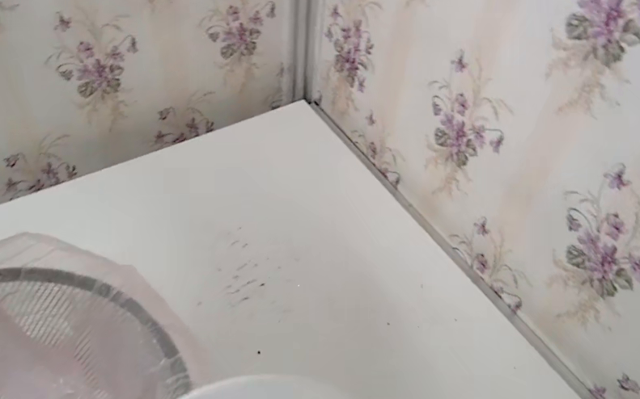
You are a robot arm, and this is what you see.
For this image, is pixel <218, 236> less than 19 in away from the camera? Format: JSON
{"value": false}
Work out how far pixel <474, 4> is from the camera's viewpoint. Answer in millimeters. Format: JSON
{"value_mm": 615}
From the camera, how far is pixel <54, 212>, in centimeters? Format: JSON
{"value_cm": 70.6}
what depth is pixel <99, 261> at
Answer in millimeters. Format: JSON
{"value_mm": 317}
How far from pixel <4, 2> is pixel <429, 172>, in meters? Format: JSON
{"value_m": 0.567}
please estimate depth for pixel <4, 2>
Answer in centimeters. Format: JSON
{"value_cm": 63.3}
